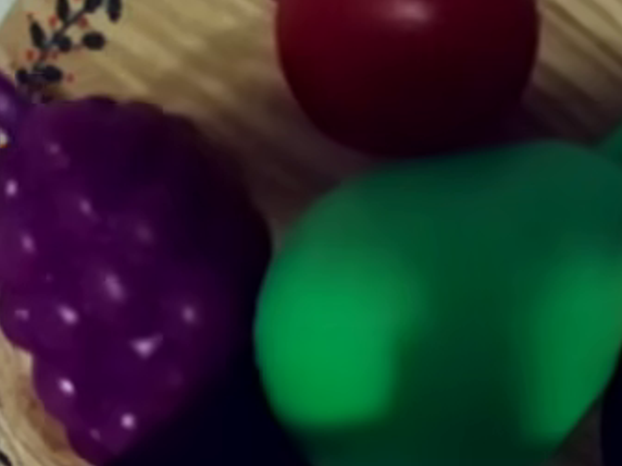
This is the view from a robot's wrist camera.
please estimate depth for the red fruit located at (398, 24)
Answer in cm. It's roughly 11.8cm from the lens.
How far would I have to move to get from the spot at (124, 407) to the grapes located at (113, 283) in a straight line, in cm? It's about 2.6cm.
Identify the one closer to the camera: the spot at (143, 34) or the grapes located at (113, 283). That's the grapes located at (113, 283).
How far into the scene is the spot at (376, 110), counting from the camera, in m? Approximately 0.125m.
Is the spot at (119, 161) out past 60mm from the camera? Yes
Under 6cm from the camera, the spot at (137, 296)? No
